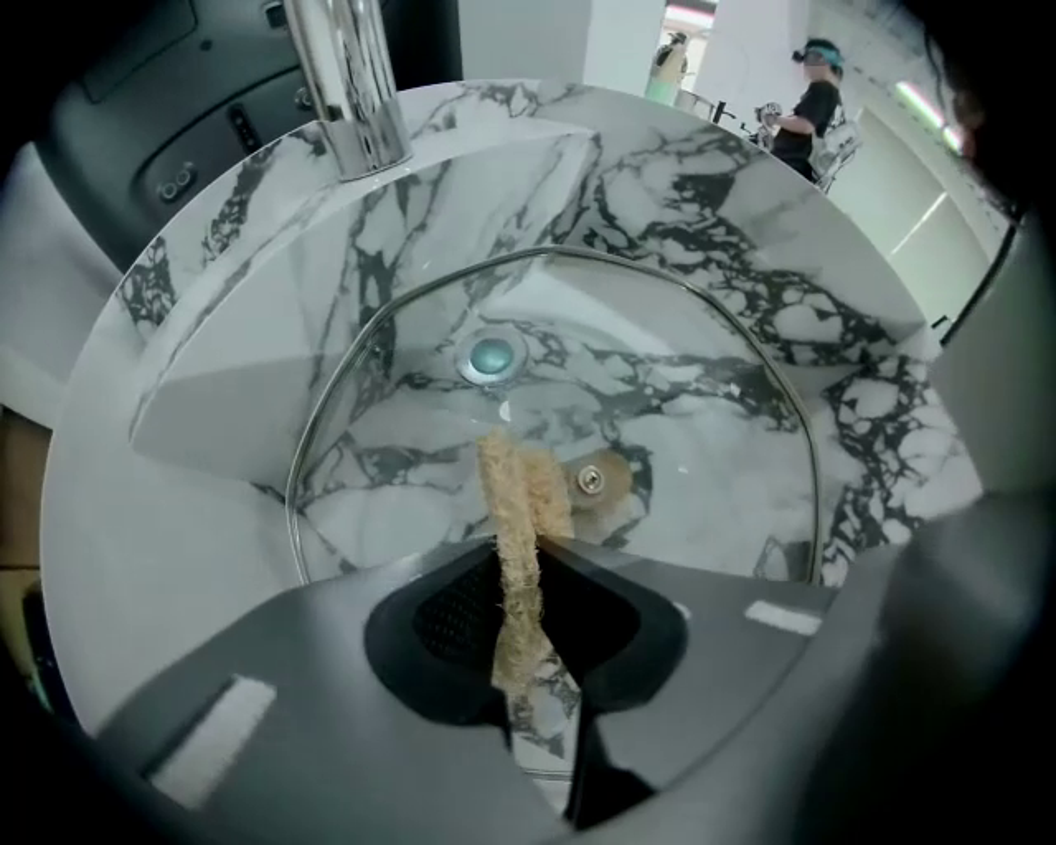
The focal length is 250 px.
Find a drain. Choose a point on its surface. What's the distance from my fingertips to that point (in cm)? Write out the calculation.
Where the fingertips would meet: pixel (539, 533), depth ≈ 11.0 cm
Drain: pixel (492, 354), depth ≈ 20.0 cm
Forward = object depth - fingertip depth = 20.0 - 11.0 = 9.0 cm
Right of the fingertips ≈ -3.2 cm
Down from the fingertips ≈ -10.7 cm
Distance = √(forward² + right² + down²) = √(9.0² + (-3.2)² + (-10.7)²) = 14.3 cm
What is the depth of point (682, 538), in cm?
14.7
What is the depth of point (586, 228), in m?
0.24
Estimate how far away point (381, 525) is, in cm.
15.0
